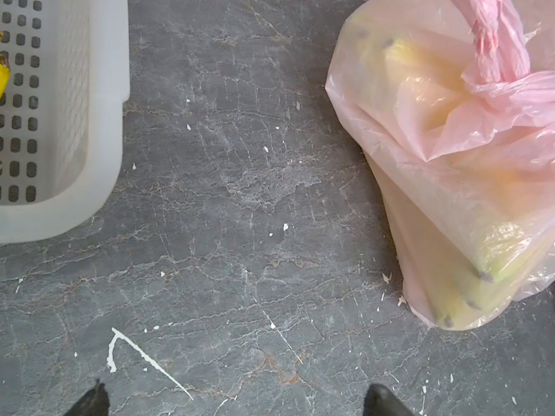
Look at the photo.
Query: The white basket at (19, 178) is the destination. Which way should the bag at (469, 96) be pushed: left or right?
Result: Left.
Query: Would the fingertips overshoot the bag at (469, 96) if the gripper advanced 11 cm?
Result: No.
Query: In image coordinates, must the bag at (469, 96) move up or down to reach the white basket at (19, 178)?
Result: Down.
